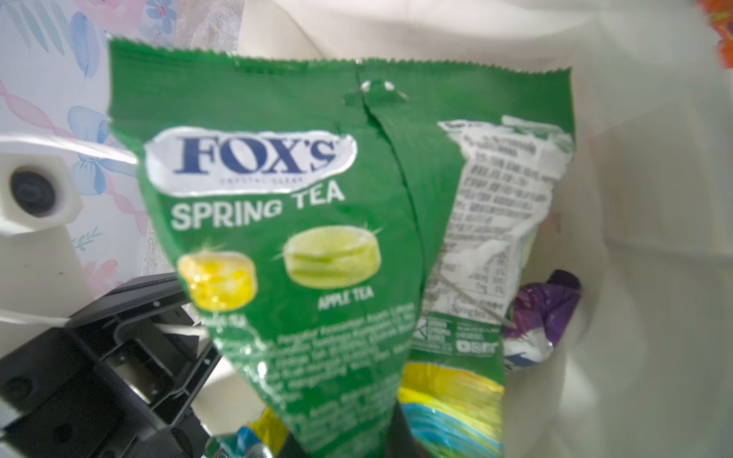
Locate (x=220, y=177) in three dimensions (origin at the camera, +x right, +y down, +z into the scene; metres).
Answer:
(-0.024, -0.009, 0.049)

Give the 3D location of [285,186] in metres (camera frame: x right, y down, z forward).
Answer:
(-0.013, -0.008, 0.052)

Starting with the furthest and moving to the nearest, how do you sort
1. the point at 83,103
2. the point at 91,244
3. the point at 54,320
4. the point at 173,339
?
the point at 91,244, the point at 83,103, the point at 173,339, the point at 54,320

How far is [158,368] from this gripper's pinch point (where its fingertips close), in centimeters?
9.7

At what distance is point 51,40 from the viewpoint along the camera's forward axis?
15.56 inches

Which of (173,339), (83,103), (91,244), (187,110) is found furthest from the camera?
(91,244)

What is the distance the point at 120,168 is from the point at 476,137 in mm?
663

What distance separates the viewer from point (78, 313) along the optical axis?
0.12 m

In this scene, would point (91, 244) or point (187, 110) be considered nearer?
point (187, 110)

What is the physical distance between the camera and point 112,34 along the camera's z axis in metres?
0.46

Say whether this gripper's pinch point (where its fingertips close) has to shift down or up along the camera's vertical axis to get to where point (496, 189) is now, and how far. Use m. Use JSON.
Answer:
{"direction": "up", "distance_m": 0.060}

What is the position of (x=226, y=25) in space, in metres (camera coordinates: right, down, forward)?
(-0.206, -0.329, 0.443)

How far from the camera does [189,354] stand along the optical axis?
136 mm

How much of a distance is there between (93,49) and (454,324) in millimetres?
673

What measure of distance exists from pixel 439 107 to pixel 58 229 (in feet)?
0.60

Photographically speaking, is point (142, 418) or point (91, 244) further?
point (91, 244)

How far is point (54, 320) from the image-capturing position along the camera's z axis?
4.33 inches

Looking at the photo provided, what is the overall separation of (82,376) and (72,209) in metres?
0.08

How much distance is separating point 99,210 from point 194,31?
0.36 meters

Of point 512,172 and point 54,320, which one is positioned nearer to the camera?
point 512,172

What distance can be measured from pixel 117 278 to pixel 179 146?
68.4cm

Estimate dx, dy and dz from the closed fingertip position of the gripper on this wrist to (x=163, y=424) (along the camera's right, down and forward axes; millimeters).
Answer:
(-84, 35, 26)

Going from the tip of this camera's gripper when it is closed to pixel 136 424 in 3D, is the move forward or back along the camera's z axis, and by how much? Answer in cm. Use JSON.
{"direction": "forward", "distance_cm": 2.9}

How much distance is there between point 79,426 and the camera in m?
0.11

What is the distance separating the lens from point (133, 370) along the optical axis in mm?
120

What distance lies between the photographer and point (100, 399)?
11.8 centimetres

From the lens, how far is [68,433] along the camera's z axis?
10.6 cm
